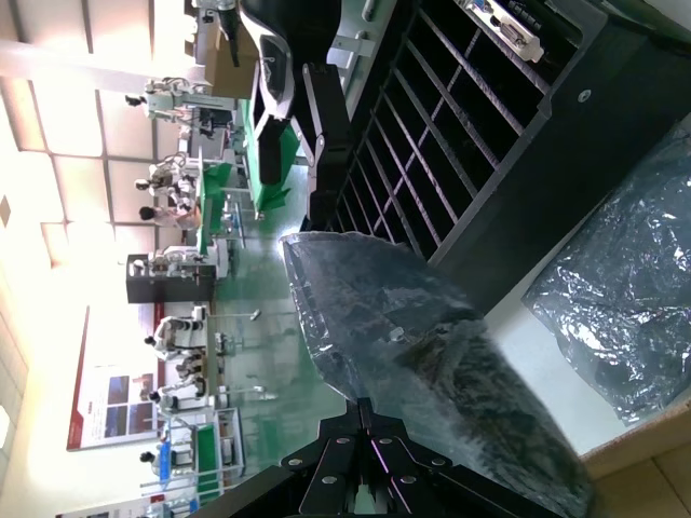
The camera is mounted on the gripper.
Can you tell how far point [213, 408] is from the camera? Use a full sentence.
In camera coordinates, point [213, 408] has a depth of 6.89 metres.
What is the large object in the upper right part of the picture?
A black rack or crate with slots
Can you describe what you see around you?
The view is turned on its side and shows a large, brightly lit room with a shiny green floor, where people in light clothing are at work stations in the background. Up close, a black gripper is at a clear plastic bag with something dark in it, beside a black slotted rack and another plastic bag. Another robot gripper is visible at the top.
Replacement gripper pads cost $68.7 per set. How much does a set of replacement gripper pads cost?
$68.7 per set
When you look at this photo, can you tell me which of the two, the black container at pixel [475, 141] or point [87, 106], is positioned farther away from the camera that took it? Use a full sentence.
Checking the black container at pixel [475, 141] against point [87, 106], the farther from the camera turns out to be point [87, 106].
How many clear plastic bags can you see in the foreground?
There are two clear plastic bags in the foreground.
Tell me whether point [68, 407] is closer to the camera than point [465, 142].
No
